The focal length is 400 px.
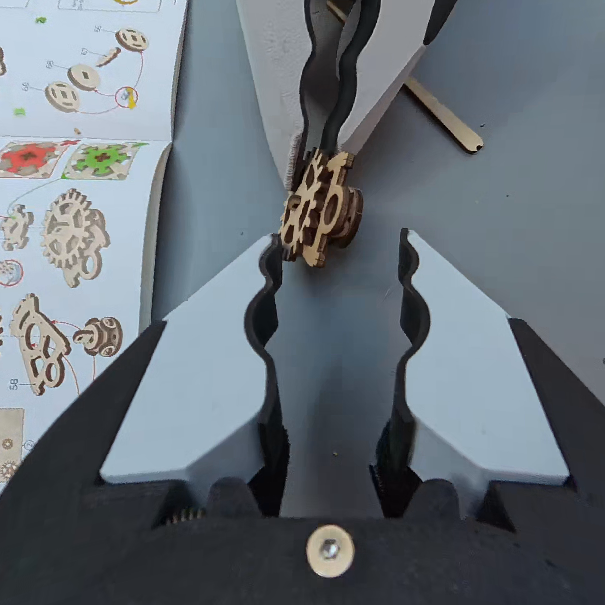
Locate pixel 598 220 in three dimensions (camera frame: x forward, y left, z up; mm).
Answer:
(165, -134, 38)

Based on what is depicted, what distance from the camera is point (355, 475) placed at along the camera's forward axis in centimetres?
15.7

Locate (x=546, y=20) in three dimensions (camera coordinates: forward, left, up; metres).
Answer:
(0.181, -0.125, 0.145)

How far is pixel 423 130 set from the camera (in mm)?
176

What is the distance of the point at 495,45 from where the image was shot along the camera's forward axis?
18.0 cm

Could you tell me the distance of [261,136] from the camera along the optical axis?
180 mm

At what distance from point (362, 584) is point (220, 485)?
25 millimetres

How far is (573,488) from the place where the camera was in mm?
59

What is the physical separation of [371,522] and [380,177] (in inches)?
5.88

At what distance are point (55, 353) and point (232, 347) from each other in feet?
0.342

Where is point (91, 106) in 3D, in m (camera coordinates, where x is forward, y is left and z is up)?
(0.183, 0.092, 0.089)

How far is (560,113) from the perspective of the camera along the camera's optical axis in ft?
0.568

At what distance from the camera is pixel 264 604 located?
50 mm

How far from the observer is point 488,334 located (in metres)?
0.085

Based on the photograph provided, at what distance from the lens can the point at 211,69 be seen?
187 mm
